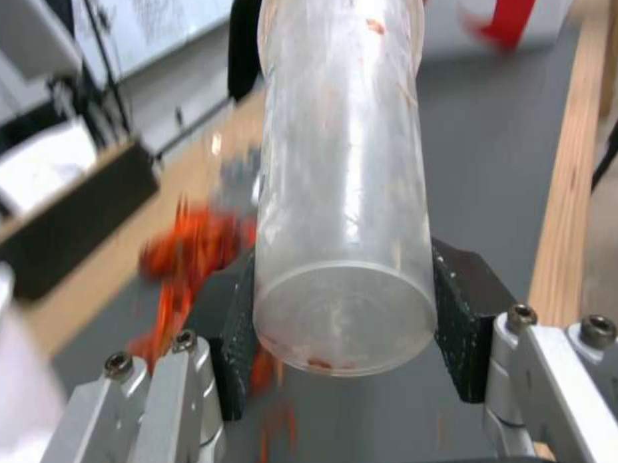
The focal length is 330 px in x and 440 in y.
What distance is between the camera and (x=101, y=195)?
1.592ft

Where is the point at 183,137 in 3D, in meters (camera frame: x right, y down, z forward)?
(-1.034, -0.581, 2.664)

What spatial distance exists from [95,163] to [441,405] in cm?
54.0

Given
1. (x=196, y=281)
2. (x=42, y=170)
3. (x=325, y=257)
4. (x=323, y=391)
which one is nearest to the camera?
(x=325, y=257)

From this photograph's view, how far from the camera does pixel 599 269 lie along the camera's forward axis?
1.18 metres

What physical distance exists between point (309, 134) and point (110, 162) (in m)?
0.50

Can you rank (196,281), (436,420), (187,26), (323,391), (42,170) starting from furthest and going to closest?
1. (187,26)
2. (42,170)
3. (196,281)
4. (323,391)
5. (436,420)

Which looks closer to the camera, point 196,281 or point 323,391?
point 323,391

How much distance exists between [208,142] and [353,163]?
0.64m

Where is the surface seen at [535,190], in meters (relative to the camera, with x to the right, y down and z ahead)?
(0.192, -0.026, 0.273)

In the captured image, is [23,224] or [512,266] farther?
[23,224]

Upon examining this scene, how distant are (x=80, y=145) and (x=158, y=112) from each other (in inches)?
87.97

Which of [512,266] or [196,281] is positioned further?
[196,281]

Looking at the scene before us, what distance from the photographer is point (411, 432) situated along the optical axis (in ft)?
0.60

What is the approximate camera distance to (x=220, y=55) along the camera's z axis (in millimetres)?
2878

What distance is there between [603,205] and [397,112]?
175.9cm

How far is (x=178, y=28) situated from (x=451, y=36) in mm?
2415

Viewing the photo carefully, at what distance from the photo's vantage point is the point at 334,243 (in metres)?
0.09

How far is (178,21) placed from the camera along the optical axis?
94.28 inches

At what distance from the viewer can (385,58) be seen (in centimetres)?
10.9

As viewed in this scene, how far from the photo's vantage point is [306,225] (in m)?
0.09

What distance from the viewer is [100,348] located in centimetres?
32.9

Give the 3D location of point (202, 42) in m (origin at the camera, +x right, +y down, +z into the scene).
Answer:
(-0.901, -1.197, 2.723)
